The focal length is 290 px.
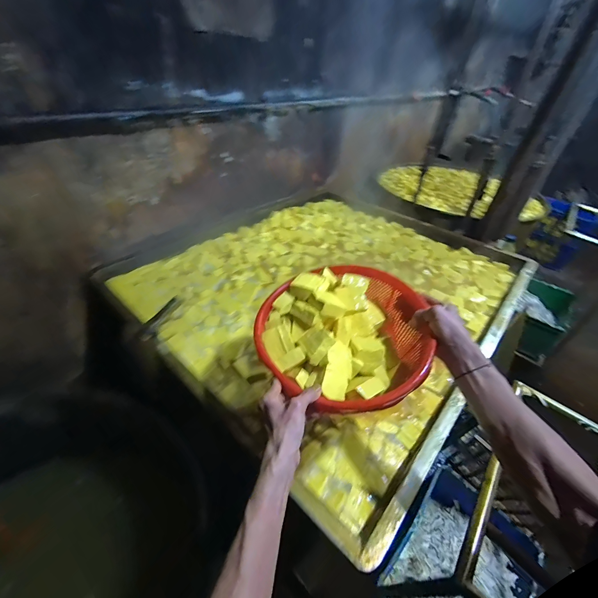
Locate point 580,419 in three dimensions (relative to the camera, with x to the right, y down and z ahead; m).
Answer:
(0.654, 0.279, 0.685)

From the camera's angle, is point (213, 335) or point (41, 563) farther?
point (213, 335)

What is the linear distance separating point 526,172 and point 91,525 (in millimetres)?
1669

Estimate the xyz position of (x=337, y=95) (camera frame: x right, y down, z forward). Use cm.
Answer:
(19.1, -100.7, 146.0)

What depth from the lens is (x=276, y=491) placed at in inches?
13.18

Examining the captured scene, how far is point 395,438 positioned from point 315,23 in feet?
5.03

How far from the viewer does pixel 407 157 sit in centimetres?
197.3

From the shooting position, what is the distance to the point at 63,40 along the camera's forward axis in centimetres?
68.4

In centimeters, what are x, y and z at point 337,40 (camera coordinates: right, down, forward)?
(17.0, -114.5, 130.6)

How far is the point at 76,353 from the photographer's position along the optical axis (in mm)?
1085

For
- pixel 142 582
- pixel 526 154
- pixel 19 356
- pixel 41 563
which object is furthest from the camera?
pixel 526 154

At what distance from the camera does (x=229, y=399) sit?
68.3 centimetres

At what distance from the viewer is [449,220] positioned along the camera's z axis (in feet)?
5.21

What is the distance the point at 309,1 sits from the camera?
113.4 cm

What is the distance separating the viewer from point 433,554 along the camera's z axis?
38.23 inches

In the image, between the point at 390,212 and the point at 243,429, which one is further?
the point at 390,212

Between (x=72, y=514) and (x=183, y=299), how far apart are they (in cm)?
56.7

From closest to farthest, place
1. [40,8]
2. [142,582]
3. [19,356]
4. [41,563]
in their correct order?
[41,563] → [142,582] → [40,8] → [19,356]

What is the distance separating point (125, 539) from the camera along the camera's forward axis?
588mm

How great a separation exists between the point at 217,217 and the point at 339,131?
32.99 inches

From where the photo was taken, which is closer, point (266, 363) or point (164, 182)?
point (266, 363)

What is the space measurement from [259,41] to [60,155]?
2.558 ft

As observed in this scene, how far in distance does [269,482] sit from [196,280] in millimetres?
859
